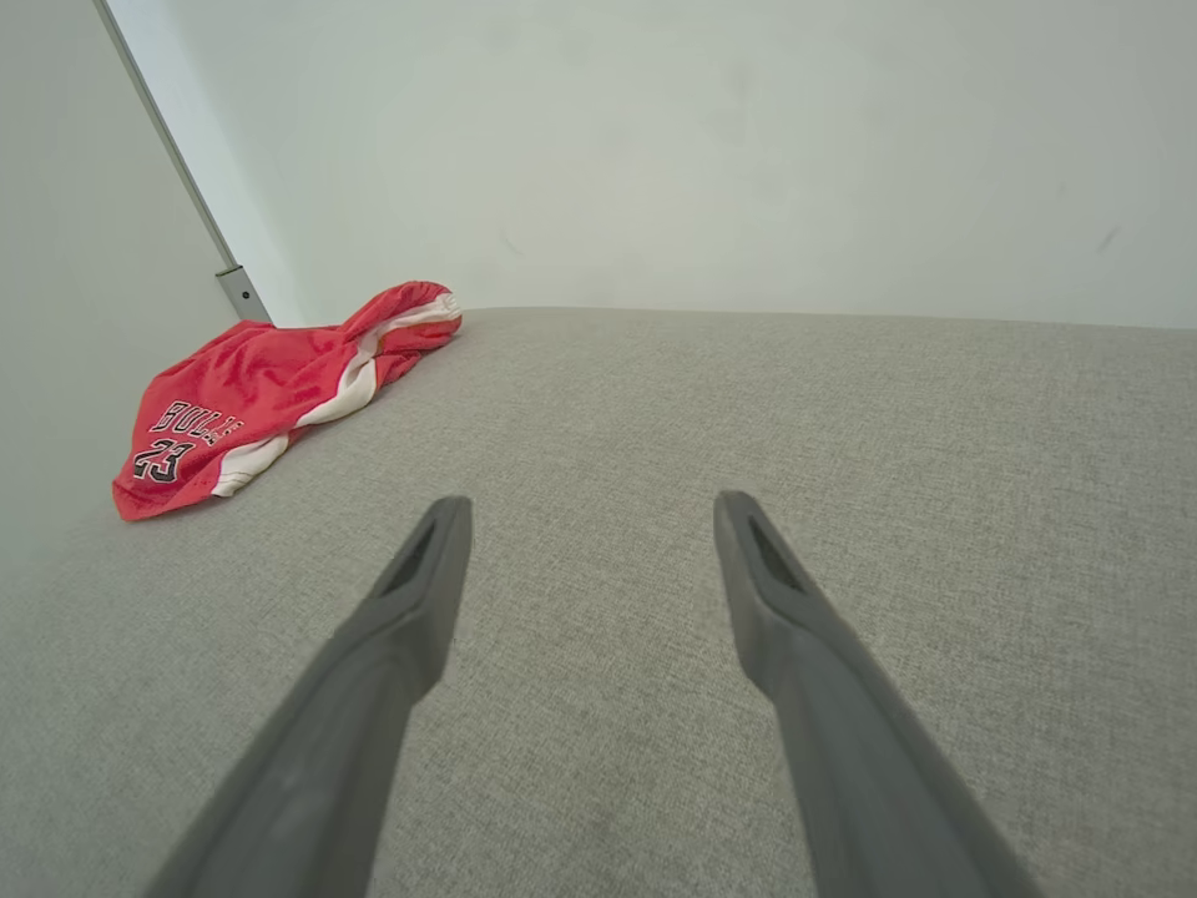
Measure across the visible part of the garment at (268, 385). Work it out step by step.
Actual span ≈ 25.3 cm
Endpoints: (112, 490), (425, 281)
Apparent span = √((425 - 112)² + (490 - 281)²) = 376 px
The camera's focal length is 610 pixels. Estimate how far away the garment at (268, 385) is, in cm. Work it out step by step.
Distance = focal length · actual span / apparent span = 610 · 25.3 / 376 = 41.0 cm
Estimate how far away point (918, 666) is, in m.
0.17
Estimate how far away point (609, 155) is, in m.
0.59
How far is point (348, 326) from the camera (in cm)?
45.8
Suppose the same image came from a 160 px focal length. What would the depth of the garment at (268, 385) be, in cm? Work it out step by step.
Distance = focal length · actual span / apparent span = 160 · 25.3 / 376 = 10.8 cm
